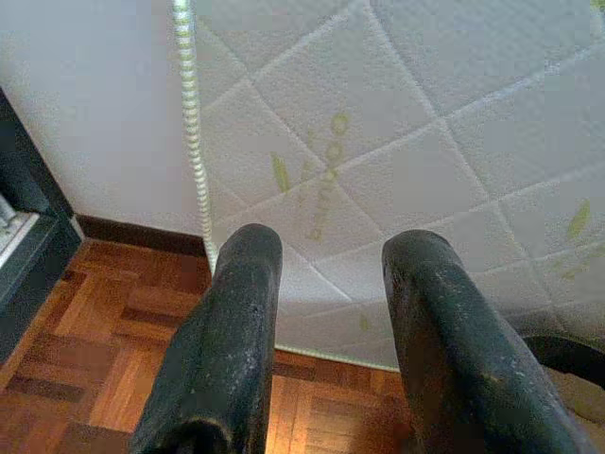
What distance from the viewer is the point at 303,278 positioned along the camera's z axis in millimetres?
479

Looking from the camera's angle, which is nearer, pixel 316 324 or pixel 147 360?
pixel 316 324

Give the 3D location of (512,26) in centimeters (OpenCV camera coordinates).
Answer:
(12.4, -12.0, 22.8)

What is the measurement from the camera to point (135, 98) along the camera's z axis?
49.2cm

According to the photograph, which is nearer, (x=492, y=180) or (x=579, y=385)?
(x=492, y=180)

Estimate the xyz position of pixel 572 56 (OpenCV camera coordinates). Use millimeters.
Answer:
(165, -105, 237)

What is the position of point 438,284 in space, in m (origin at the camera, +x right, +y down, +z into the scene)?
(0.024, 0.011, 0.071)

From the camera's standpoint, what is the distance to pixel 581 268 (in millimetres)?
391

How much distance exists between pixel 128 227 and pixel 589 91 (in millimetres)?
742

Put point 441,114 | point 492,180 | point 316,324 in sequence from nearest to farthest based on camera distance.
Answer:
point 441,114
point 492,180
point 316,324

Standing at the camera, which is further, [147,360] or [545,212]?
[147,360]

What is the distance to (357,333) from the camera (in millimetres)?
583

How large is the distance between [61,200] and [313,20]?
0.66 metres

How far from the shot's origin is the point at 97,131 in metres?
0.56

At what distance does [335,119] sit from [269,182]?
94mm

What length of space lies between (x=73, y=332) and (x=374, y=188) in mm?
620

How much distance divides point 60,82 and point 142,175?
170mm

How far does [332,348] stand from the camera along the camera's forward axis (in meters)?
0.65

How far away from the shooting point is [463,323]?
62mm

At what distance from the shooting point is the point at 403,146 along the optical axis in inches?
12.02

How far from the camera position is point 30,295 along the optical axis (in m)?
0.68

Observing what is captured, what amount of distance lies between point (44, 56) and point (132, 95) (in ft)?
0.35

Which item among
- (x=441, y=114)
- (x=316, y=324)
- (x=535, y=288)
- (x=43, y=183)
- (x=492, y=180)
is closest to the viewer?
(x=441, y=114)
